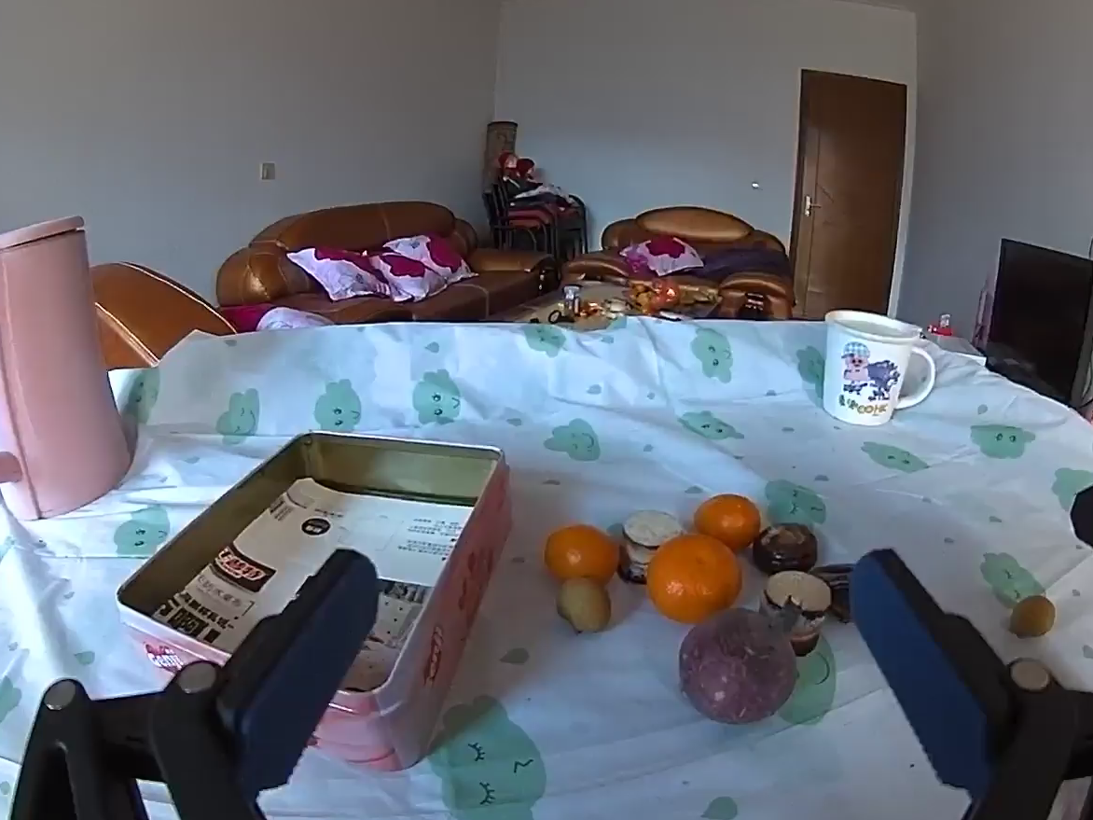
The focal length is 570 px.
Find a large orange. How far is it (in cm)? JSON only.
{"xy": [693, 576], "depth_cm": 25.8}
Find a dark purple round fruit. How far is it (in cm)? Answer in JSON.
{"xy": [740, 669], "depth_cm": 19.2}
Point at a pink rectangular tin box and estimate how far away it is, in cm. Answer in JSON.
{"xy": [382, 728], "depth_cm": 16.3}
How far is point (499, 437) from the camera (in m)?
0.462
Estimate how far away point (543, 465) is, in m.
0.421
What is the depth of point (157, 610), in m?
0.198
